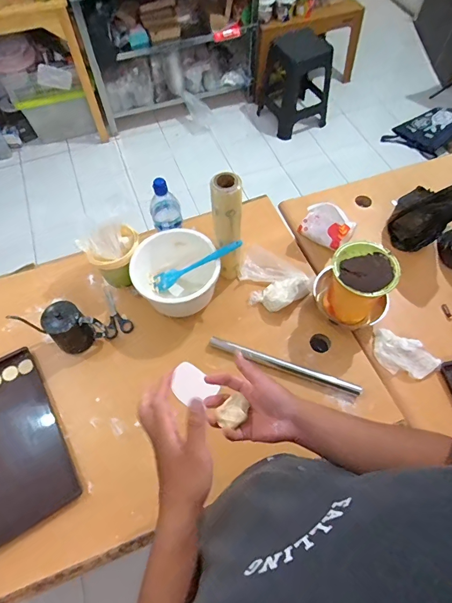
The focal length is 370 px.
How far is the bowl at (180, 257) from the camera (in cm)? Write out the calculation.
Opposite edges: (128, 271), (220, 271)
Real size ≈ 22.4 cm
Apparent size = 220 − 128 = 92 px
Depth = focal length × real size ÷ apparent size = 370 × 22.4 ÷ 92 = 90.1 cm
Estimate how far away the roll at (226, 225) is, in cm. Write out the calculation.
Opposite edges: (226, 171), (226, 279)
Real size ≈ 24.8 cm
Apparent size = 279 − 171 = 108 px
Depth = focal length × real size ÷ apparent size = 370 × 24.8 ÷ 108 = 85.0 cm
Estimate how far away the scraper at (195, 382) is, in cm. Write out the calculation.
Opposite edges: (179, 364), (216, 395)
Real size ≈ 11.0 cm
Apparent size = √((216 − 179)² + (395 − 364)²) = 48 px
Depth = focal length × real size ÷ apparent size = 370 × 11.0 ÷ 48 = 84.8 cm
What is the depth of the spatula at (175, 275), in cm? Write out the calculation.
Opposite edges: (155, 290), (240, 240)
Real size ≈ 23.8 cm
Apparent size = √((240 − 155)² + (290 − 240)²) = 99 px
Depth = focal length × real size ÷ apparent size = 370 × 23.8 ÷ 99 = 88.9 cm
